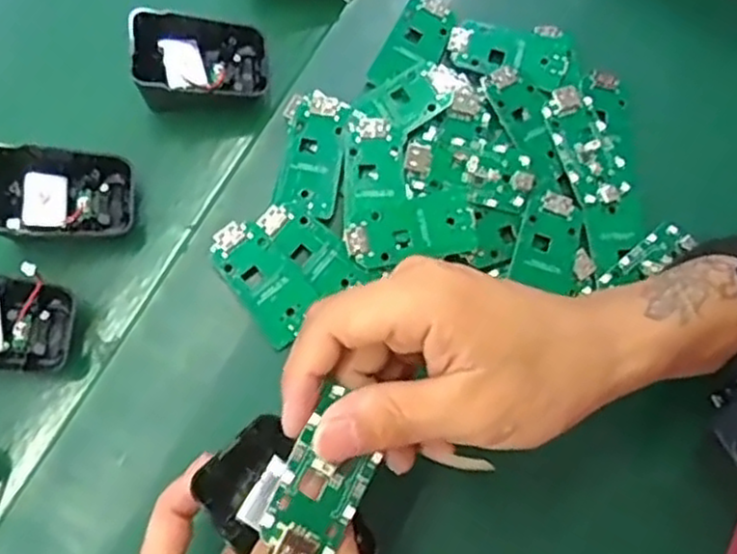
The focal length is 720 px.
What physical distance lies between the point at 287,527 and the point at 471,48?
0.874 feet

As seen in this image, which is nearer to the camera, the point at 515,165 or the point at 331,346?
the point at 331,346

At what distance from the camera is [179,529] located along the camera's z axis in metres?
0.278

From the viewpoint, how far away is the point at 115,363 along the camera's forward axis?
34.1 cm

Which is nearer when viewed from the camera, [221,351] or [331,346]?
[331,346]

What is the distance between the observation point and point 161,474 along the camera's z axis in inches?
13.18

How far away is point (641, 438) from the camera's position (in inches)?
13.68

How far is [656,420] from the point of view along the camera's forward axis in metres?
0.346

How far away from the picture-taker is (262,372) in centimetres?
34.9

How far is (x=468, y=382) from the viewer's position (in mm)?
255

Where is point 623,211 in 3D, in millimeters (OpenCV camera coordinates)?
(132, -34, 377)

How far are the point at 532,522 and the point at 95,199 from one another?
10.44 inches

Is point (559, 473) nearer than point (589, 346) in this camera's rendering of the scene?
No

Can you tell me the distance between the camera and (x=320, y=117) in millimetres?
369

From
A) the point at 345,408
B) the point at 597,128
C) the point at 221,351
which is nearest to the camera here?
the point at 345,408

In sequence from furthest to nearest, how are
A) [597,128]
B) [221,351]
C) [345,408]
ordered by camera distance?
[597,128]
[221,351]
[345,408]

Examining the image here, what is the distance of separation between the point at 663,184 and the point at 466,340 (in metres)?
0.193

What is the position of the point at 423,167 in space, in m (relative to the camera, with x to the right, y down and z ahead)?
(0.027, -0.054, 0.360)

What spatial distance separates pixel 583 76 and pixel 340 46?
0.437ft

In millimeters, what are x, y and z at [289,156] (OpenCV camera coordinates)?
(-40, -61, 366)

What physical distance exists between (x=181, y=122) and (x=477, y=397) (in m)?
0.235

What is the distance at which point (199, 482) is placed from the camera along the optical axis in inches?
10.58
